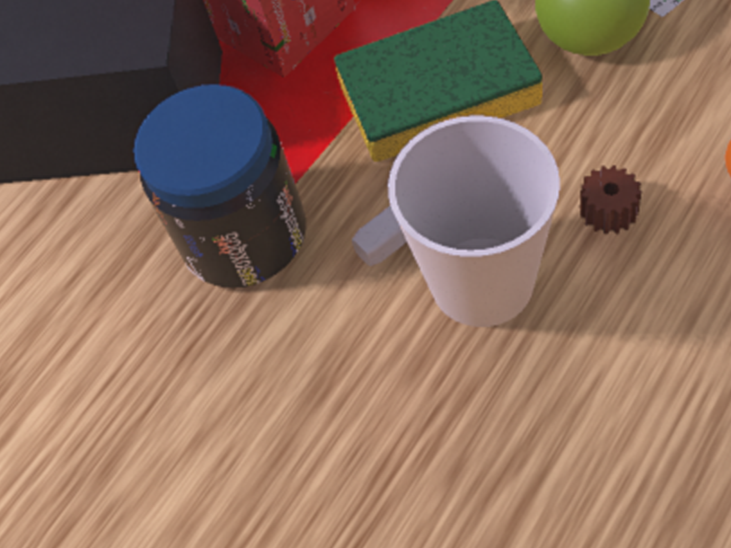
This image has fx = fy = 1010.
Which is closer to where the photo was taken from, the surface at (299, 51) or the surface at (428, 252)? surface at (428, 252)
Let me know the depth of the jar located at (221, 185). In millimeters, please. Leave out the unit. 479
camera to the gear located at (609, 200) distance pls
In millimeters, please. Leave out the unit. 531
